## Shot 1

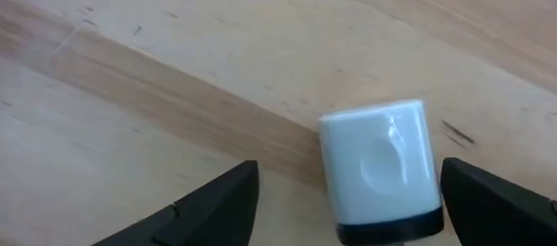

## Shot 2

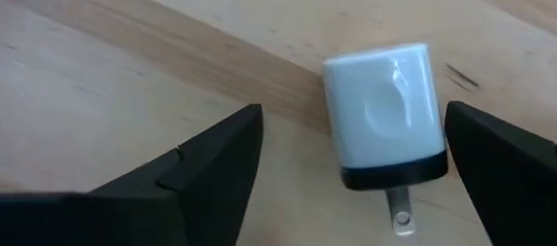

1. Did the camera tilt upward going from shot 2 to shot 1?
yes
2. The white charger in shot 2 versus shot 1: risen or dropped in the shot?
risen
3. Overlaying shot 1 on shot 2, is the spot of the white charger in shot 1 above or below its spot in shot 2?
below
